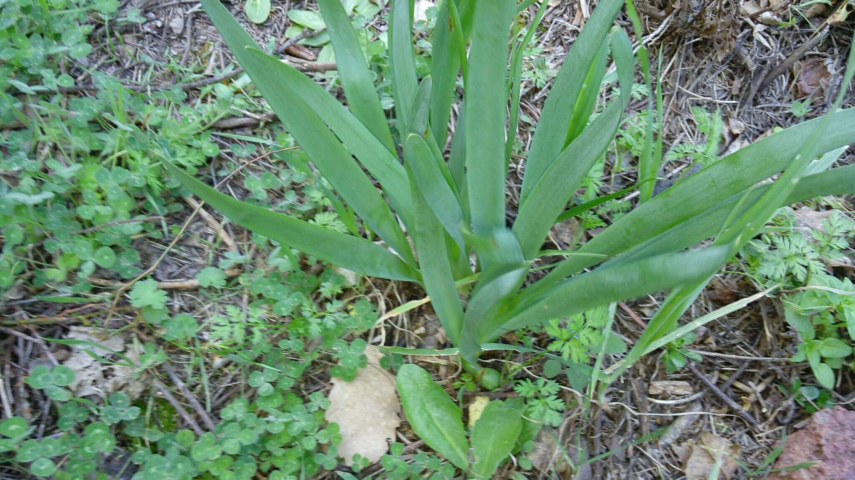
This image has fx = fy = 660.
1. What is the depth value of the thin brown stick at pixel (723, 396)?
46.9 cm.
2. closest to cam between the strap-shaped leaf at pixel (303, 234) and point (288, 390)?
The strap-shaped leaf at pixel (303, 234).
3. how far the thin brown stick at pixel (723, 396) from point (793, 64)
29.7 cm.
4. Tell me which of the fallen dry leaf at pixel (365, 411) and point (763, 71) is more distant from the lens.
Point (763, 71).
